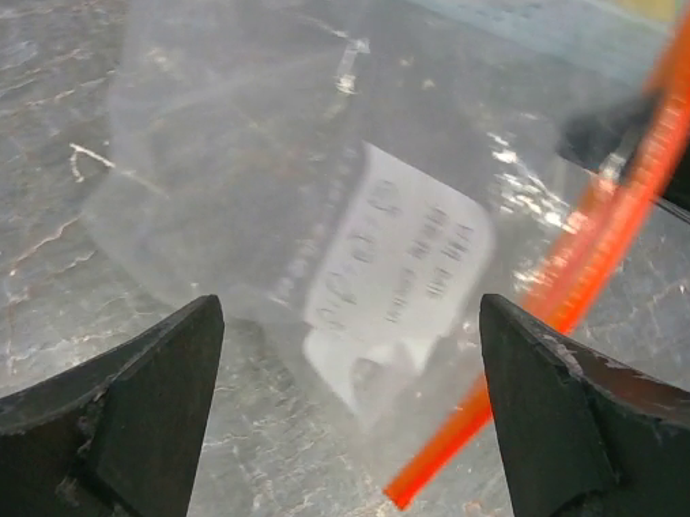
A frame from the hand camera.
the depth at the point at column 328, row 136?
38.1 cm
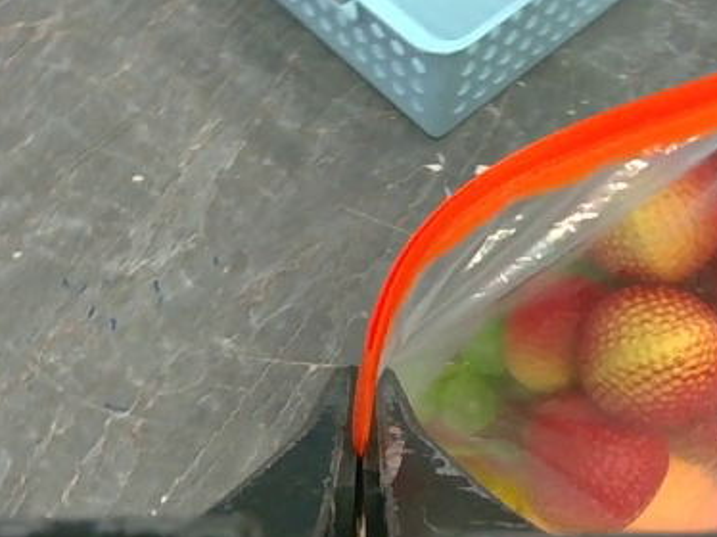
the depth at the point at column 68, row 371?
35.9 cm
